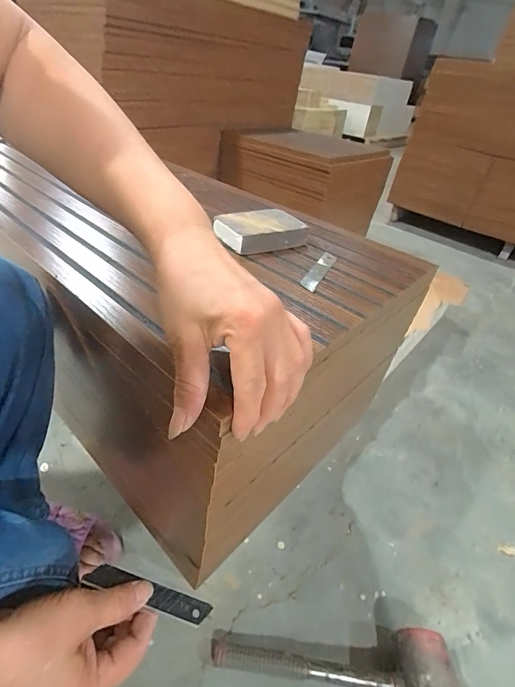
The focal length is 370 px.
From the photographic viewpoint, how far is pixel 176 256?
22.2cm

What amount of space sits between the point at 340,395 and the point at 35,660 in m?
0.332

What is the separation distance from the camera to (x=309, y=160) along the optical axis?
37.86 inches

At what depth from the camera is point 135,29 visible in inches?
30.61

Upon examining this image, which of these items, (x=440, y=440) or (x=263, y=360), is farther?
(x=440, y=440)

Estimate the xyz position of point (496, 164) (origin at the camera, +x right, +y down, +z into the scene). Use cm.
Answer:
(95.0, -72.5, 154.0)

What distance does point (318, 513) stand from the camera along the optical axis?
2.144 ft

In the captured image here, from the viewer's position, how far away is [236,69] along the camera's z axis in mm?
1004

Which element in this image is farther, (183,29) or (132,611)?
(183,29)

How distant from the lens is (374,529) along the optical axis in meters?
0.651

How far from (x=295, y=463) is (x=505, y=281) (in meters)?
1.483

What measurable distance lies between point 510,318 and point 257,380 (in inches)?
54.36

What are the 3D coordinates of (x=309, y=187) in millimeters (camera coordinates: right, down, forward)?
(138, -434, 1027)

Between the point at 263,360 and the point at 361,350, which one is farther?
the point at 361,350

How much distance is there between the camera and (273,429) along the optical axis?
310 millimetres

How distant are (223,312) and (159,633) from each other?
480 millimetres

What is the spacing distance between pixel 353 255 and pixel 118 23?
76.7 cm

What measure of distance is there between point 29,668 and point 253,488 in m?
0.201

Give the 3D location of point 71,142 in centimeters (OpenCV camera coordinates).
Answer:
(-13.1, -14.1, 24.6)

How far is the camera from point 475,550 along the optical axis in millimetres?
651

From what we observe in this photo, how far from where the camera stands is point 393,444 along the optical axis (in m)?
0.796

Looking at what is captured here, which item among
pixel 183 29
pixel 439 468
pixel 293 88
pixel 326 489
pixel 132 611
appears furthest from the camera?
pixel 293 88

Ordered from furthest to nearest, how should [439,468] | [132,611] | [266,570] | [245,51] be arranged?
1. [245,51]
2. [439,468]
3. [266,570]
4. [132,611]
